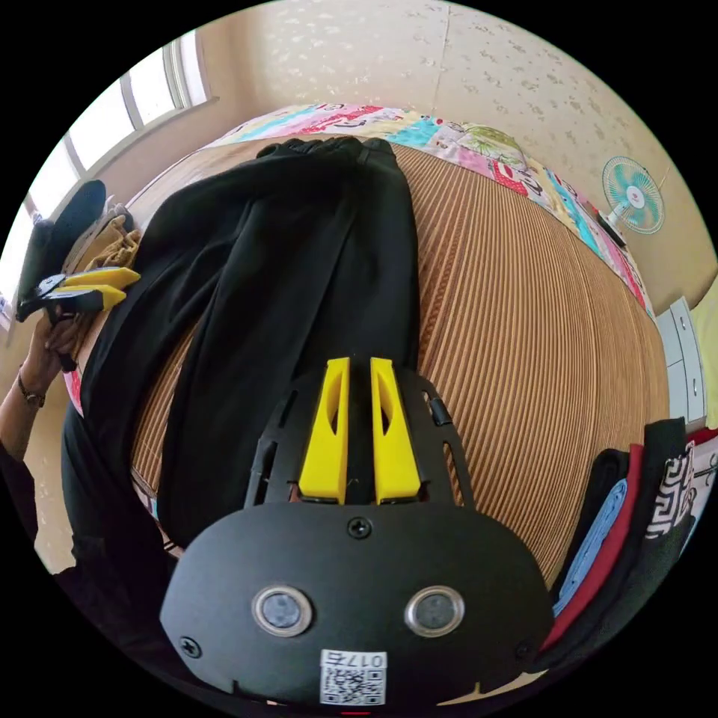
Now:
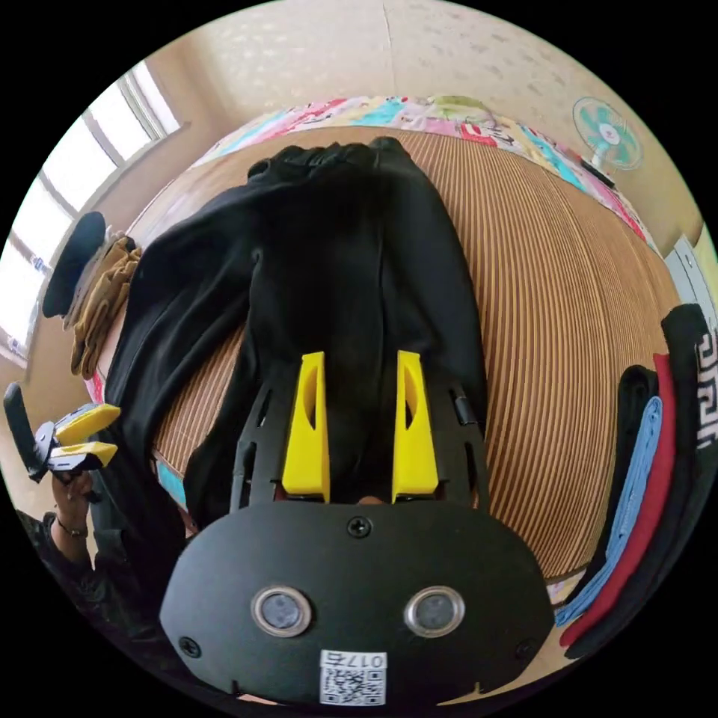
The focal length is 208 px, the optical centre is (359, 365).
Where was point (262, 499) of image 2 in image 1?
on the gripper
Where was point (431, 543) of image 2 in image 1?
on the gripper
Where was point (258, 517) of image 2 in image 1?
on the gripper
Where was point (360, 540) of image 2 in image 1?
on the gripper
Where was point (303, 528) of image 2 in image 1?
on the gripper
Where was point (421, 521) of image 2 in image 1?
on the gripper
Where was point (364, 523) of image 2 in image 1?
on the gripper
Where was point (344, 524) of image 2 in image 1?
on the gripper
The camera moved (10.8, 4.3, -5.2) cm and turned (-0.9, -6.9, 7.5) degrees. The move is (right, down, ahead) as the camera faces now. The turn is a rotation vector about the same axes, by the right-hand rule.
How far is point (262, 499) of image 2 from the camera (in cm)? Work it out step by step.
In image 1: it moves with the camera, so can't triangulate
Depth ≈ 5.5 cm
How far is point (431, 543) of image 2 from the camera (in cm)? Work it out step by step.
In image 1: it moves with the camera, so can't triangulate
Depth ≈ 3.9 cm
